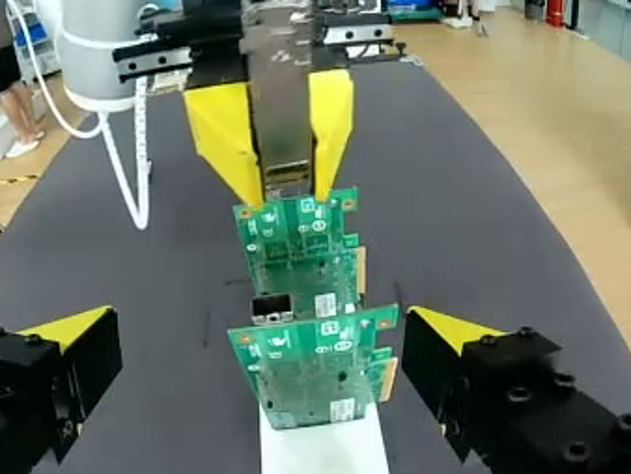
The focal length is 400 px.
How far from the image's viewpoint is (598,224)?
1.294 metres

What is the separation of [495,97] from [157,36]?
2.384 metres

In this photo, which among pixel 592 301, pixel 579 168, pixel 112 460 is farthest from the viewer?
pixel 579 168

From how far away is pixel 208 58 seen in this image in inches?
6.31

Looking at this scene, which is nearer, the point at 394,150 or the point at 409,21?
the point at 394,150

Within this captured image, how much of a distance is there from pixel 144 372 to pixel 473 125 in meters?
0.494

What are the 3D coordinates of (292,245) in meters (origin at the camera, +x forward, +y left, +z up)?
(0.219, 0.013, -0.005)

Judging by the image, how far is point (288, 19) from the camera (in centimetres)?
7.3

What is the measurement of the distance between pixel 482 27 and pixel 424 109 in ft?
10.853

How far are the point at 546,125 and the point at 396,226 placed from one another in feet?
6.413

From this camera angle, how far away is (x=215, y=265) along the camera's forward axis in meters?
0.371

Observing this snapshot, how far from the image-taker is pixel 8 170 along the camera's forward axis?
212.6 centimetres

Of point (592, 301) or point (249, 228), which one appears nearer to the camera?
point (249, 228)

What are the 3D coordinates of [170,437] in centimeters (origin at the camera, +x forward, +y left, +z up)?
(24.5, 9.8, -14.9)

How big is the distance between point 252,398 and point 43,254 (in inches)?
12.61

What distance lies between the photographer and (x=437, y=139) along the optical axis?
0.489m

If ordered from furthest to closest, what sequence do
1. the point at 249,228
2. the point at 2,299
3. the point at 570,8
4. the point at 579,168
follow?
the point at 570,8 > the point at 579,168 > the point at 2,299 > the point at 249,228

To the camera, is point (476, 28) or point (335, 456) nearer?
point (335, 456)

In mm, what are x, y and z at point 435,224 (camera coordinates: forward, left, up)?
(380, -120, 10)

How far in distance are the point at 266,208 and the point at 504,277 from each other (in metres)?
0.235

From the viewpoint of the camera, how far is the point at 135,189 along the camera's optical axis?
481mm

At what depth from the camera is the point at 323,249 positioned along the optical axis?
8.96 inches

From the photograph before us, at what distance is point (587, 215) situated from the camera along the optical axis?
1338mm
